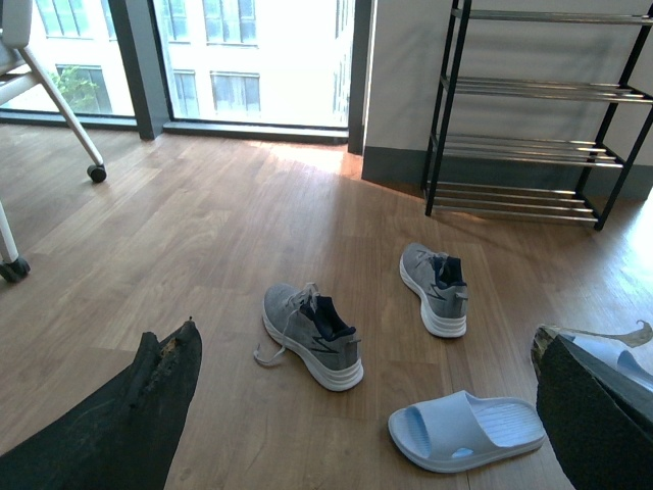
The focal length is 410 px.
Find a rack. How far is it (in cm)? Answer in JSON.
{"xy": [569, 204], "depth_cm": 124.0}
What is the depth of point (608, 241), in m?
1.073
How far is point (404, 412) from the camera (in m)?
0.612
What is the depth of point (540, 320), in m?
0.826
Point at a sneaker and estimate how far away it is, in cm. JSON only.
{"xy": [434, 275], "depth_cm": 81.2}
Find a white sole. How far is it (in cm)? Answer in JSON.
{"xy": [443, 327], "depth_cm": 77.2}
